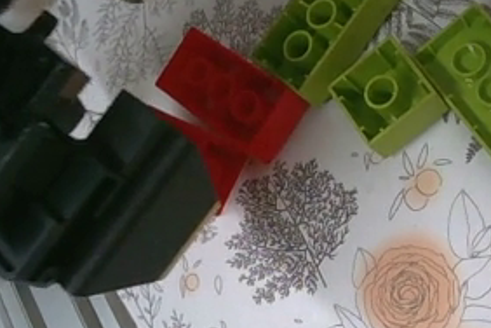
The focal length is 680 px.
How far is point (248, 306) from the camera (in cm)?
29.1
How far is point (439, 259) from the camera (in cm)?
25.7
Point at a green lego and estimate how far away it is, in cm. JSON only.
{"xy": [490, 82], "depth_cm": 25.2}
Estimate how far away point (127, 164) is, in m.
0.20
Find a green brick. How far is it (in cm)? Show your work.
Position in the image: (385, 95)
Edge pixels: (360, 61), (416, 137)
Size in pixels = √((416 - 360)² + (137 - 61)²) = 94 px
Physical size ≈ 3.7 cm
Depth = focal length · physical size / size in pixels = 680 · 3.7 / 94 = 26.8 cm
